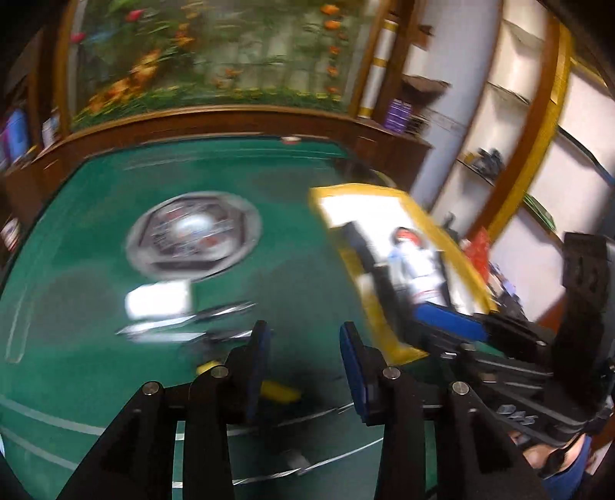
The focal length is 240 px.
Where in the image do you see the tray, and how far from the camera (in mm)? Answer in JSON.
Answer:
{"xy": [384, 339], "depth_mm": 203}

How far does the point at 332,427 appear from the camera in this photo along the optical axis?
169mm

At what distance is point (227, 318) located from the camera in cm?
22.5

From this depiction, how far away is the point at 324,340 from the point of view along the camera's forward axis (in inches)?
9.06

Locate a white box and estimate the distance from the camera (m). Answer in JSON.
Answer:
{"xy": [158, 303], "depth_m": 0.187}

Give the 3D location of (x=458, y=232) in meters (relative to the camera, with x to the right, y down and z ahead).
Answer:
(0.975, -0.206, 1.253)

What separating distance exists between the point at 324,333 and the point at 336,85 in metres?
1.468

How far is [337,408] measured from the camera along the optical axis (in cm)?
18.3

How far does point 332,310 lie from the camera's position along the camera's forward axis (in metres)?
0.258

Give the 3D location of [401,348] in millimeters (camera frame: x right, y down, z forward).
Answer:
(89, 75, 192)

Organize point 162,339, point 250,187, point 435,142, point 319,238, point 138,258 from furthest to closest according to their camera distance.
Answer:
point 435,142 > point 250,187 > point 319,238 > point 138,258 > point 162,339

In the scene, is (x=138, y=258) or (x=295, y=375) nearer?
(x=295, y=375)

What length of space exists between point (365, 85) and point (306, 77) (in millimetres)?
363

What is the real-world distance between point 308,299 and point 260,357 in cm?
17.0

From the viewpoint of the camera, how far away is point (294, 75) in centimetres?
103.8

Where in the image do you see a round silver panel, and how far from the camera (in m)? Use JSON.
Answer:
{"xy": [195, 237], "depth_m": 0.293}

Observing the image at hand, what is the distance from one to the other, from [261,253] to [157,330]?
0.158m

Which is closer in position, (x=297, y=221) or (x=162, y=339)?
(x=162, y=339)

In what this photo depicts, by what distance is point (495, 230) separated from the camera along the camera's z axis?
0.943 meters

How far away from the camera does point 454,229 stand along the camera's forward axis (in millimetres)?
1277
